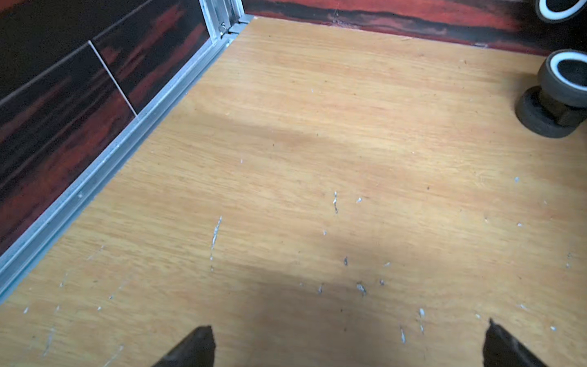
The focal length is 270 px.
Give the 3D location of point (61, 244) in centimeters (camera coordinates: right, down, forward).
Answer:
(-15.4, 3.8, 21.3)

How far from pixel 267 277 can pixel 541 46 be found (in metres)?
0.42

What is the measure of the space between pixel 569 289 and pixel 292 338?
17.3 centimetres

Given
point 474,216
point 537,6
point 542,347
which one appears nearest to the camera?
point 542,347

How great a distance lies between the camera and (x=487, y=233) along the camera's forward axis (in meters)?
0.17

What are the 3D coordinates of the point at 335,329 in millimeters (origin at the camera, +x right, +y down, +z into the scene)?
(25, 78, 155)

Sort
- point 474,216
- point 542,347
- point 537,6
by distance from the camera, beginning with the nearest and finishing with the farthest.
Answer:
point 542,347, point 474,216, point 537,6

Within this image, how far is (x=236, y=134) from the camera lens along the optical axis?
257 mm

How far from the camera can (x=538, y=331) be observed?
13.8 centimetres

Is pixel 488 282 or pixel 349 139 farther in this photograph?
pixel 349 139

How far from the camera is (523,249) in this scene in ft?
0.54

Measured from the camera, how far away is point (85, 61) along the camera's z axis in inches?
11.17

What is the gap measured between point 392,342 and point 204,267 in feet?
0.41

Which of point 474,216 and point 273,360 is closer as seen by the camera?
point 273,360

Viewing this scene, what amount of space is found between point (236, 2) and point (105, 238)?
344mm

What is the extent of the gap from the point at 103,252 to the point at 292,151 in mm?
146

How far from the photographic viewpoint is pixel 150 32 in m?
0.34

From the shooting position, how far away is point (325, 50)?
32.9 cm

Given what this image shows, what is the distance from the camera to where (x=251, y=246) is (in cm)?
19.3

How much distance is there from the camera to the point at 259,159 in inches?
9.30

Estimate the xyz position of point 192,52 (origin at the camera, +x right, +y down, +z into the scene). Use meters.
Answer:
(-0.132, -0.166, 0.393)

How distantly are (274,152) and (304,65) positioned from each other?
0.13 m

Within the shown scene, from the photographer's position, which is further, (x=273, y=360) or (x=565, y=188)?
(x=565, y=188)
